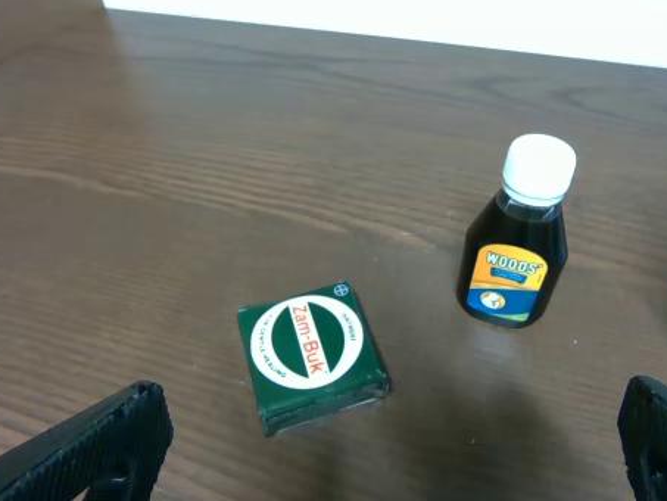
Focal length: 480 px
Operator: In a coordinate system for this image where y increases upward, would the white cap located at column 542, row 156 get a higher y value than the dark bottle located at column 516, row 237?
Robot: Yes
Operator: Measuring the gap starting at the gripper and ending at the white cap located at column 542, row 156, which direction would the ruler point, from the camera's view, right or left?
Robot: Right
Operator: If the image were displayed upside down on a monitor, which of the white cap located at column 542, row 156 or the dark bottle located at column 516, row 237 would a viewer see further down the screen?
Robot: The white cap
